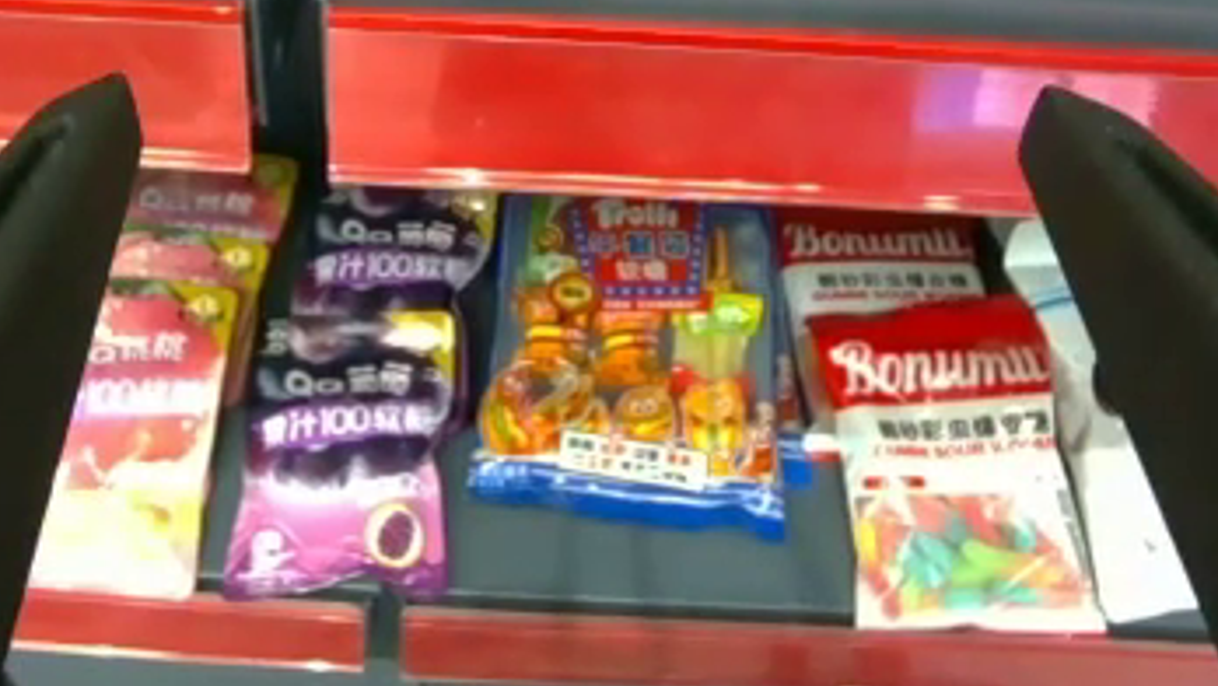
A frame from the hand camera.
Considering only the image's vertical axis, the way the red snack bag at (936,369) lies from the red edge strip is up.
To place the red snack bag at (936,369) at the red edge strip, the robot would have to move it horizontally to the left in the image.
